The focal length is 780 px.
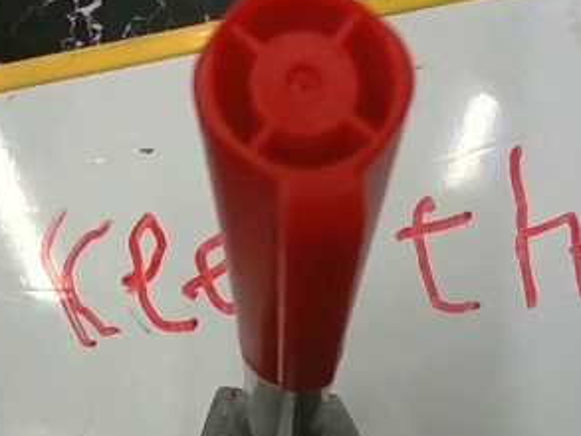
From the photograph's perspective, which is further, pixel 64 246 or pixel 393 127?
pixel 64 246

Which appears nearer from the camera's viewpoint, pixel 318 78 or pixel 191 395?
pixel 318 78

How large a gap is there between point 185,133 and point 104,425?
7.4cm

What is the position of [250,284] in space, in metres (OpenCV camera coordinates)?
(-0.003, 0.006, 0.065)

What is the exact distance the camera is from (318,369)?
8.0 centimetres

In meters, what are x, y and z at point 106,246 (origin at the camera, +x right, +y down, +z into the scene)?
(-0.044, 0.007, 0.184)

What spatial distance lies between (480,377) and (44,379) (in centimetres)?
10.7

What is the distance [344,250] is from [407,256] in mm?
127

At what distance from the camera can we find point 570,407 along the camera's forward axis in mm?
187

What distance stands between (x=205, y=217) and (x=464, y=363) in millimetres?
72

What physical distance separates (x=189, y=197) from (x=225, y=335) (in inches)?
1.34

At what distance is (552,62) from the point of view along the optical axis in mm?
178

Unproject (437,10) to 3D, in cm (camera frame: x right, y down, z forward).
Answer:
(3.2, -4.5, 17.7)

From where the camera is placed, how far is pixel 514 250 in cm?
18.3

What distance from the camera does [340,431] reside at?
12.1cm

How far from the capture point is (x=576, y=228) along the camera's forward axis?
182 mm

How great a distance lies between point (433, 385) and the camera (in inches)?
7.37

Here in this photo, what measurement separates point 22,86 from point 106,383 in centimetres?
7.2

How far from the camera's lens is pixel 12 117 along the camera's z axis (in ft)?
0.594

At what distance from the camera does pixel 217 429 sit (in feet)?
0.404

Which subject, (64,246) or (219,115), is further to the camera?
(64,246)
